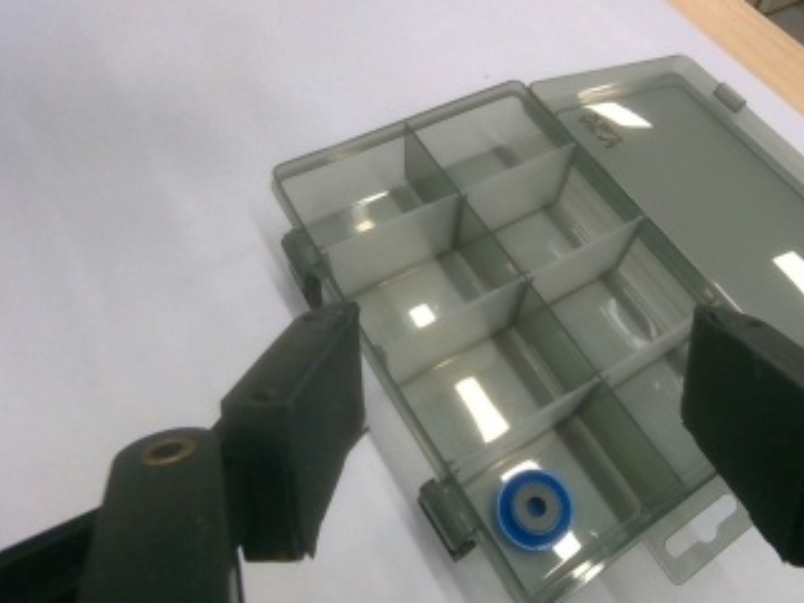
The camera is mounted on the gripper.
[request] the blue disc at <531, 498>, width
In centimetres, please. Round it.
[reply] 3 cm.
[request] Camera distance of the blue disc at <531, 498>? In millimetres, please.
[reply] 208 mm.
